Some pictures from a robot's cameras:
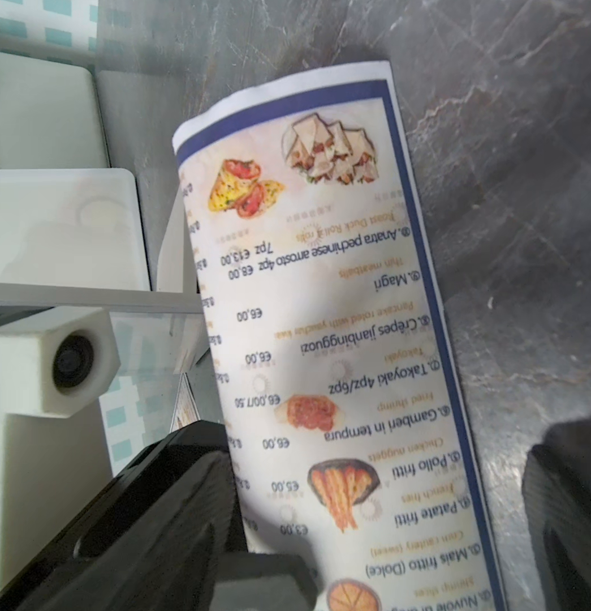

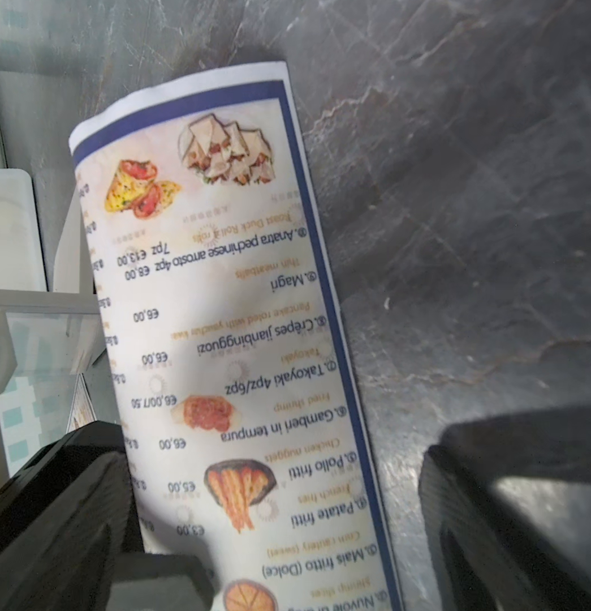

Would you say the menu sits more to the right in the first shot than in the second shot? yes
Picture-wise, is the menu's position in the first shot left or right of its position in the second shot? right
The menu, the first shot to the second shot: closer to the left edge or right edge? left edge
